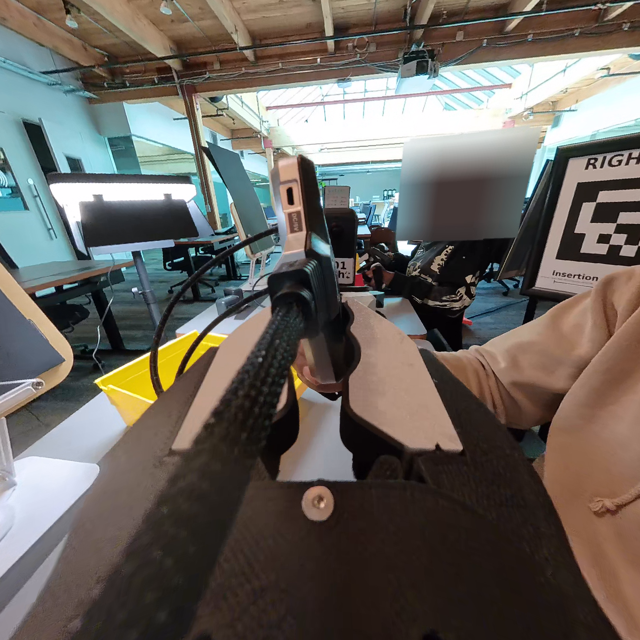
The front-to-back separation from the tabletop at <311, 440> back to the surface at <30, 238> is 3.5 meters.
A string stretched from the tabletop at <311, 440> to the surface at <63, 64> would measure 6.6 meters.
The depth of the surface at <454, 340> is 1.1 meters.
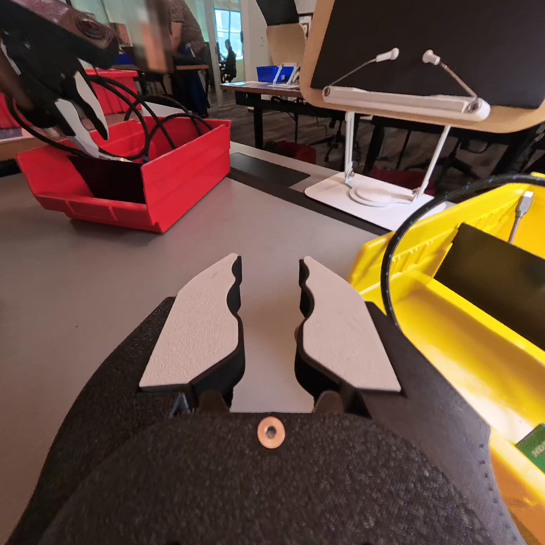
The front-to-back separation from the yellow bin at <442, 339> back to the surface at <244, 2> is 3.5 meters.
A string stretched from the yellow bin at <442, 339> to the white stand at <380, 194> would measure 0.3 meters.
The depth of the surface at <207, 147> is 0.4 meters.
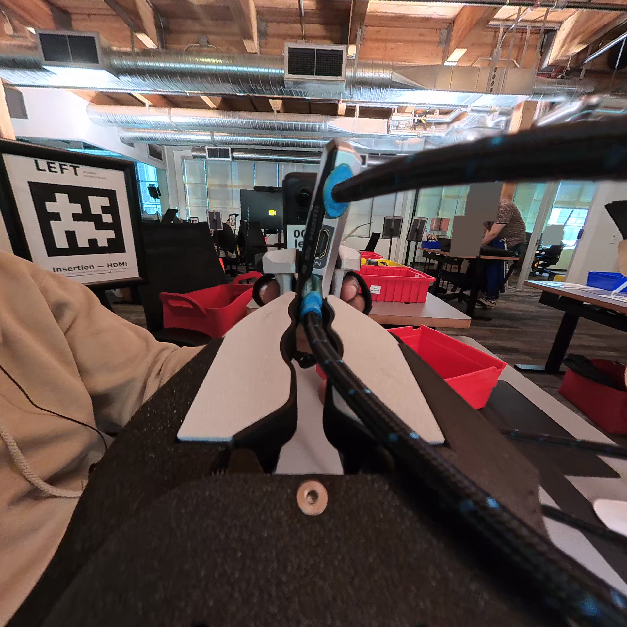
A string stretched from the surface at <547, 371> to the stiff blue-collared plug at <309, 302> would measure 2.8 meters.
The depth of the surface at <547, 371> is 2.1 meters.
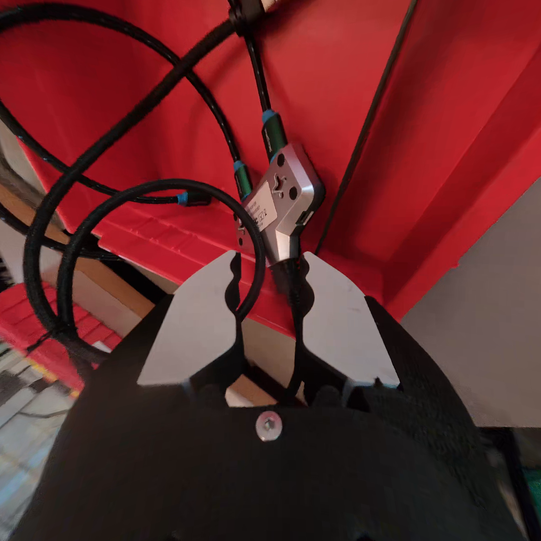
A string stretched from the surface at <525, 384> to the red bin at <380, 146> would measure 0.3 meters.
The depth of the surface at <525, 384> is 0.2 meters.
